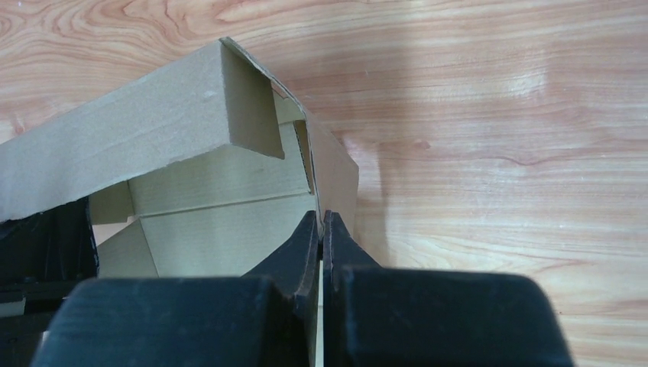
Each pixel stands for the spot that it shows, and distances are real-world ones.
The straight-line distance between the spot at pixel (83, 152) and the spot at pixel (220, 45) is 9 cm.
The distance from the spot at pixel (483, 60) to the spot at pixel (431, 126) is 5 cm.
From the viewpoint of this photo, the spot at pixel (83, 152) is 16 cm away.
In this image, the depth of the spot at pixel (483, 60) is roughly 19 cm.
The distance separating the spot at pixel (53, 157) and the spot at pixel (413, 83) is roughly 21 cm.
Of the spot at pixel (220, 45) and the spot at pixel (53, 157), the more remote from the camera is the spot at pixel (53, 157).
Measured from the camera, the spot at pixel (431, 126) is 20 cm away.
